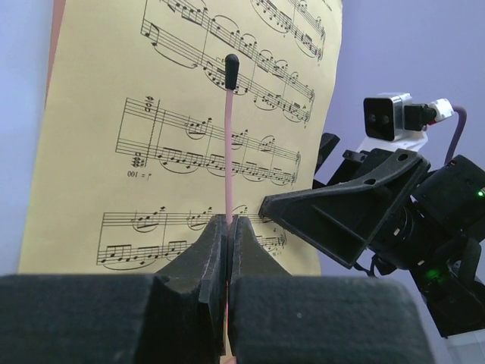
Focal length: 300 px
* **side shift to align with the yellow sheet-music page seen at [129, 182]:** left by 5 cm
